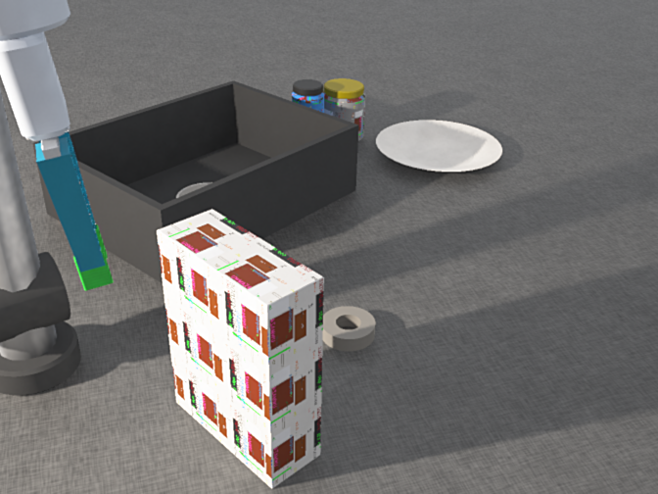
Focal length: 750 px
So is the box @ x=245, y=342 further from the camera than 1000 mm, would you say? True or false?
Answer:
false
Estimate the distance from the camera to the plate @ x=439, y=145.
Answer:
1447 mm
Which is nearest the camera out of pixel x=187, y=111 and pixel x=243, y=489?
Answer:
pixel x=243, y=489
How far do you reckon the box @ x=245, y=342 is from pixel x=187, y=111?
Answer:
743 mm
